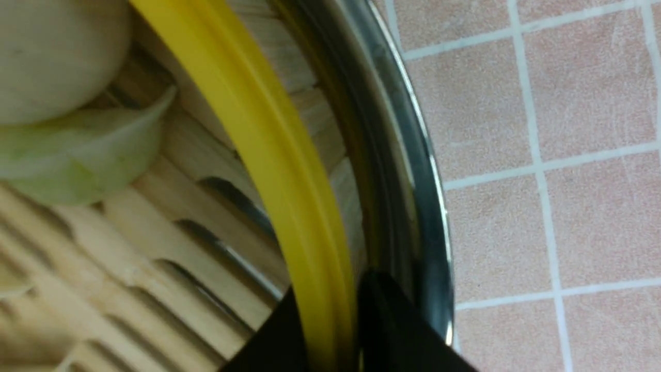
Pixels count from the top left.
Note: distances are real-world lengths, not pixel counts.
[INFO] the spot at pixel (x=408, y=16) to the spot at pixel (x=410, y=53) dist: 1.2 centimeters.
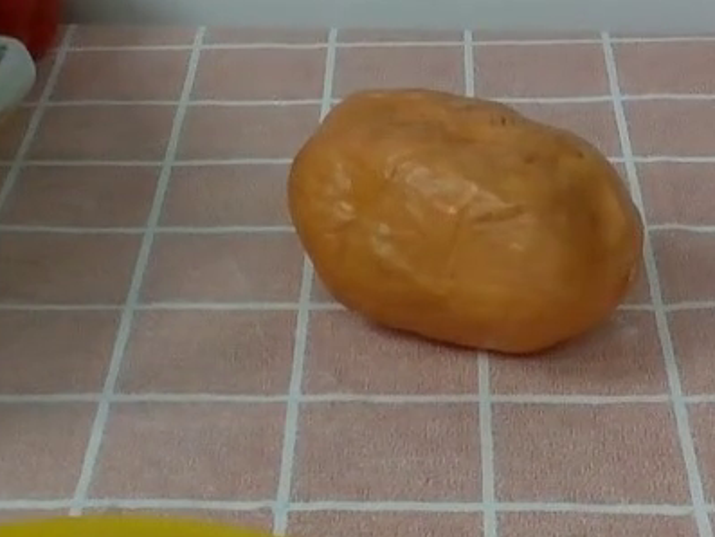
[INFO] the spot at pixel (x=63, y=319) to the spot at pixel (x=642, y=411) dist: 16.0 centimeters.
